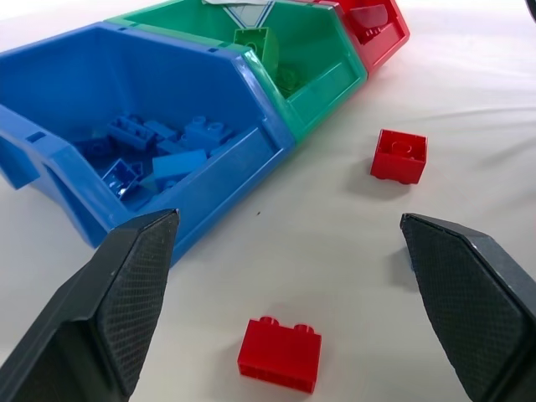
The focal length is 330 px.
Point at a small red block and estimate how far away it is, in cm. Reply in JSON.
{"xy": [279, 353], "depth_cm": 13.4}
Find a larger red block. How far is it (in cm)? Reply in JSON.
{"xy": [399, 155], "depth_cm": 22.6}
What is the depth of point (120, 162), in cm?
19.9
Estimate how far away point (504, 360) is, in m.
0.061
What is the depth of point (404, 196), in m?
0.220
